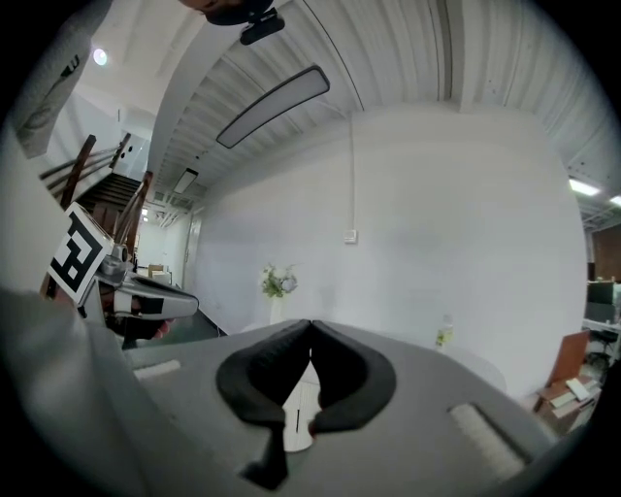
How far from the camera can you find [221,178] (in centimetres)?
242.6

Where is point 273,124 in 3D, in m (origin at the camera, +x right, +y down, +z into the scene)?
(-0.420, -1.394, 1.321)

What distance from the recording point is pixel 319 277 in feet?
3.413

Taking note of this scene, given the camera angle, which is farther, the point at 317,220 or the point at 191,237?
the point at 191,237

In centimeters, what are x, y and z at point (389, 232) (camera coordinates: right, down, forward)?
(48.0, -10.4, 83.0)

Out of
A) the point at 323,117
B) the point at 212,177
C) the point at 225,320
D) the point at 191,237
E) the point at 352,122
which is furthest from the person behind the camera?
the point at 191,237

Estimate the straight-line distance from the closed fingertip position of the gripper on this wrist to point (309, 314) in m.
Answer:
1.028

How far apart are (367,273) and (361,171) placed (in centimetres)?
73.5

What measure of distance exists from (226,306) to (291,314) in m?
1.103

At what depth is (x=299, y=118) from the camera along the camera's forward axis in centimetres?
123.8

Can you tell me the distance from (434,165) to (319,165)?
89.2cm

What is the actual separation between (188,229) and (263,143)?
122.35 inches

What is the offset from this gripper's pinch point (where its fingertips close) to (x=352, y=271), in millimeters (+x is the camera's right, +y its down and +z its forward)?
(277, 88, 815)

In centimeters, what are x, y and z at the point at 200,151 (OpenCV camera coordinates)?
(-167.0, -147.8, 166.4)

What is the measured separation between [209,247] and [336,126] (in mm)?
2499

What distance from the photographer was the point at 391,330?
734mm

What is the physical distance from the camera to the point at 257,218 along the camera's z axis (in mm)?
1535

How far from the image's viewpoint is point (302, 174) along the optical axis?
50.55 inches

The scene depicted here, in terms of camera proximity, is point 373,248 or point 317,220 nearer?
point 373,248

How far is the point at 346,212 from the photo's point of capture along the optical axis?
1001 mm

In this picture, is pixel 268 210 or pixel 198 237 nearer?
pixel 268 210

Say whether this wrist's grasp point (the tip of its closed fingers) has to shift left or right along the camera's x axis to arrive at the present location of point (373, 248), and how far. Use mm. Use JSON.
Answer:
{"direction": "right", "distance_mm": 393}

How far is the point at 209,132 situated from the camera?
1336 millimetres

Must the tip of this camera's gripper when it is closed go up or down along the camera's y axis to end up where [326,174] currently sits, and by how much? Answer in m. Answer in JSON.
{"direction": "up", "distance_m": 0.682}

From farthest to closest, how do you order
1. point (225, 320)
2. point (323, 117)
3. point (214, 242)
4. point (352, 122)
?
point (214, 242) → point (225, 320) → point (323, 117) → point (352, 122)

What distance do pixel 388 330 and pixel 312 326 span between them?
2.932ft

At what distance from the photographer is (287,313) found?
1.145 m
